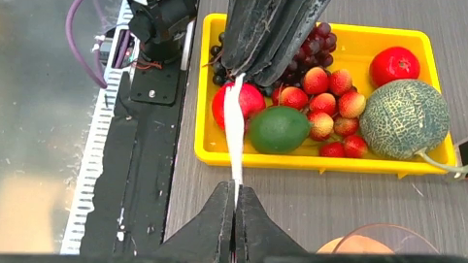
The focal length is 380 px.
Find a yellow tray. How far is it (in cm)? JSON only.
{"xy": [359, 42], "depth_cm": 63.1}
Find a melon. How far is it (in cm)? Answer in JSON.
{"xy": [405, 119], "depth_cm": 49.8}
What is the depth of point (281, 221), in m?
0.543
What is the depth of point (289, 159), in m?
0.513
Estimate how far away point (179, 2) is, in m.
0.501
